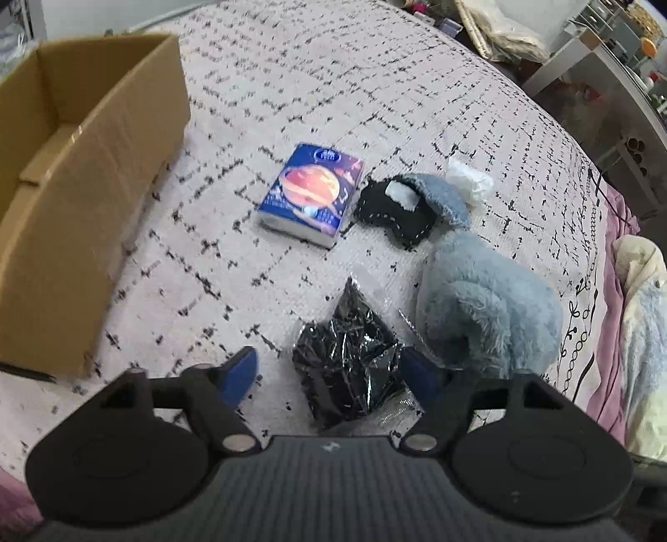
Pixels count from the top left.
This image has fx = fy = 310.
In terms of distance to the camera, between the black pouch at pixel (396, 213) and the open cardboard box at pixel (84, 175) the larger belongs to the black pouch.
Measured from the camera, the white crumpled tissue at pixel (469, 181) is 224 millimetres away.
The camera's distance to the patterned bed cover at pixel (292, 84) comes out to 261 millimetres.
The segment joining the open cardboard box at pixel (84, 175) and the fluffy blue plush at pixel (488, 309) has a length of 195 millimetres.
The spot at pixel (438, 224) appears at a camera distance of 226 millimetres.
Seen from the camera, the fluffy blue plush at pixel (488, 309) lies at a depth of 129 millimetres.
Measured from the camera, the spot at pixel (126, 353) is 149 millimetres away.
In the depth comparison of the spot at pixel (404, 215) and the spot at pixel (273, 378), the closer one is the spot at pixel (273, 378).
